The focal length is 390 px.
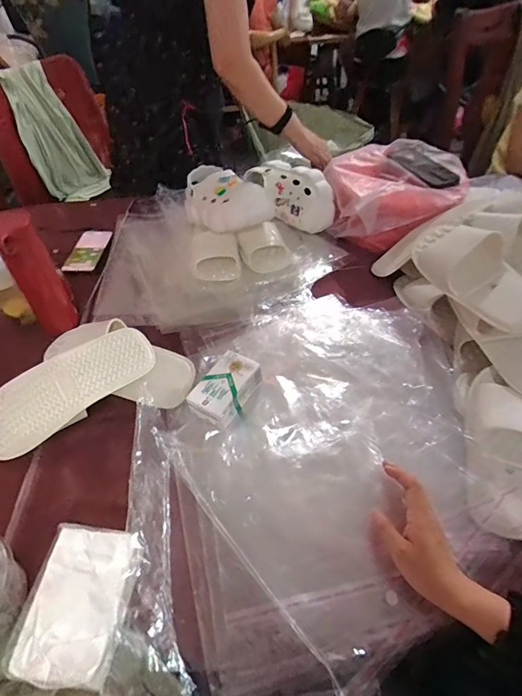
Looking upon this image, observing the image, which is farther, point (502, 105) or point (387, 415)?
point (502, 105)

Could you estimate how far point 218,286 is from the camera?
0.754 metres

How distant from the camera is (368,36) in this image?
1.774 m

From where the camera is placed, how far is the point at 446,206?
0.724m

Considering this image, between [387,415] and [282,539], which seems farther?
[387,415]

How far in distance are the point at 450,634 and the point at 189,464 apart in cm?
34.9

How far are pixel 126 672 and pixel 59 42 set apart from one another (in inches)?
98.67

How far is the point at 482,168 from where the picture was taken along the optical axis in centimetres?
129.4

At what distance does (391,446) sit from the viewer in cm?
54.3

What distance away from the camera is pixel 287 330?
665 mm

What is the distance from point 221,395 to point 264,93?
0.751m

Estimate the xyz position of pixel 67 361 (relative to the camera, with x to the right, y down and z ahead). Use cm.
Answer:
(-28.9, 2.1, 58.2)

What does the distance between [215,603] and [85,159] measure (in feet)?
4.889

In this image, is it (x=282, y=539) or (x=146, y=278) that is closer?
(x=282, y=539)

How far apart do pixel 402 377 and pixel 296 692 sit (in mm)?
407

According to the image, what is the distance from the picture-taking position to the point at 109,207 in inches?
37.77

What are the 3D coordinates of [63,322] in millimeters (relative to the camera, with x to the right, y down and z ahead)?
(-353, -45, 699)

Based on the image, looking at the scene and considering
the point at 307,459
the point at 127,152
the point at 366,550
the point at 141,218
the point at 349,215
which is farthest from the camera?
the point at 127,152

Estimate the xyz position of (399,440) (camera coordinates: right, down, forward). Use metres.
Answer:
(0.193, 0.129, 0.546)

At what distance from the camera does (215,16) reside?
0.819m

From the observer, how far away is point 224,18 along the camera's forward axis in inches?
32.28

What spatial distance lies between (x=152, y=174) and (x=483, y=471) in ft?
3.335

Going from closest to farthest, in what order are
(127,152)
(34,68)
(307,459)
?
1. (307,459)
2. (127,152)
3. (34,68)
